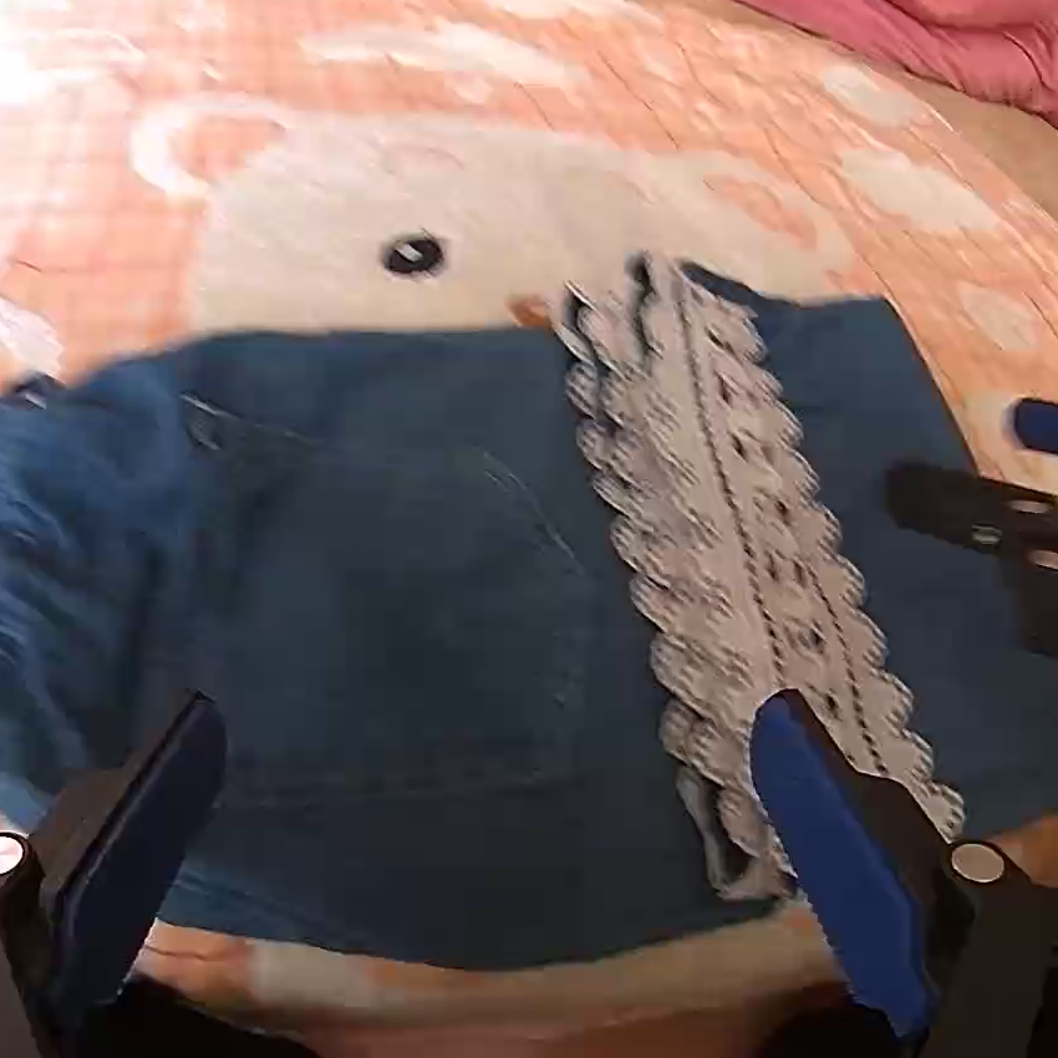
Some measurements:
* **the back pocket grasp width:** 0.106 m
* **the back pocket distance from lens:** 0.195 m
